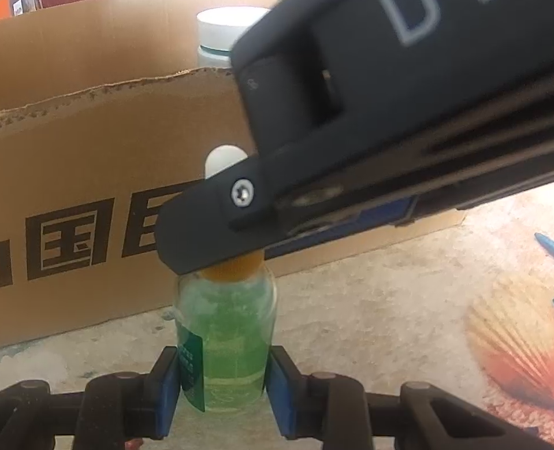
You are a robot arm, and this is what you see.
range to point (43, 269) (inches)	6
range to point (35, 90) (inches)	12
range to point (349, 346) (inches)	8
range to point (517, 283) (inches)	9
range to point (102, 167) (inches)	5
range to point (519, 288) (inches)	9
